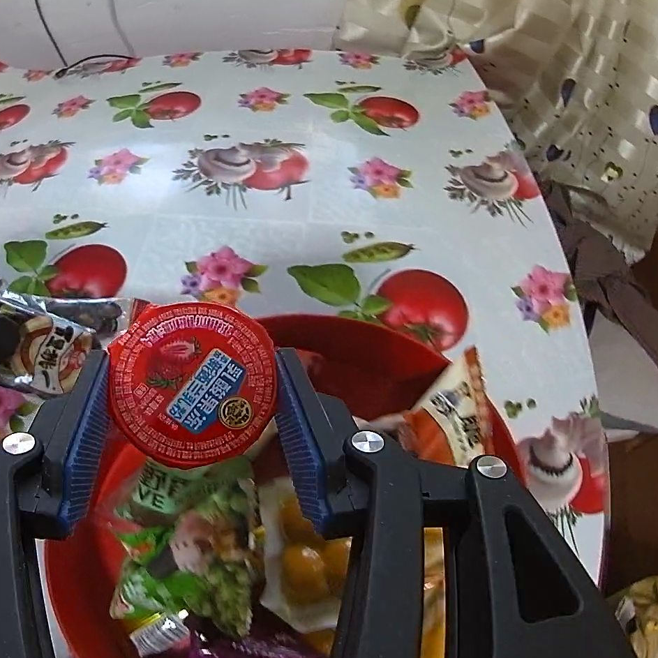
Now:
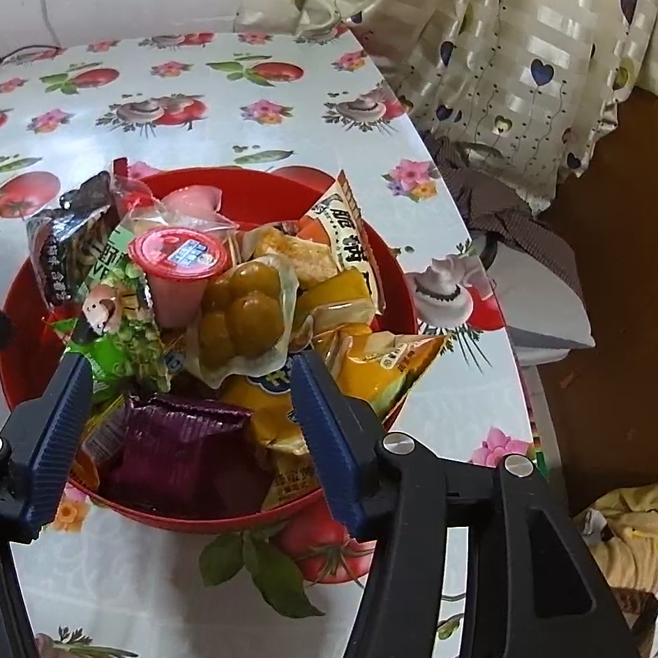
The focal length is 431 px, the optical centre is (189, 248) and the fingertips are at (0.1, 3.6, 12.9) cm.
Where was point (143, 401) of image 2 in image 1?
[209, 644]
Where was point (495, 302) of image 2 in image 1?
[603, 480]
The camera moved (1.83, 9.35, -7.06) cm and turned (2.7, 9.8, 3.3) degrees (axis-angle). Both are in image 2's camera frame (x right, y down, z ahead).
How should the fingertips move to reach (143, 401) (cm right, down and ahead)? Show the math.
In image 1: (209, 644)
Lens distortion: too large to triangulate
Estimated depth ≈ 17.9 cm
Right of the camera ≈ -2.0 cm
Down from the camera ≈ 6.7 cm
Offset = (right, down, depth) - fingertips = (-2.0, 6.7, 17.9) - (0.1, 3.6, 12.9) = (-2.1, 3.1, 5.0) cm
Is that point where the fingertips would close? no
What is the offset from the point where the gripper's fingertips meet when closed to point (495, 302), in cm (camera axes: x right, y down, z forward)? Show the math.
In image 1: (603, 480)
Lens distortion: too large to triangulate
Estimated depth ≈ 23.6 cm
Right of the camera ≈ 20.7 cm
Down from the camera ≈ 3.6 cm
Offset = (right, down, depth) - fingertips = (20.7, 3.6, 23.6) - (0.1, 3.6, 12.9) = (20.6, 0.0, 10.7) cm
Is that point where the fingertips would close? no
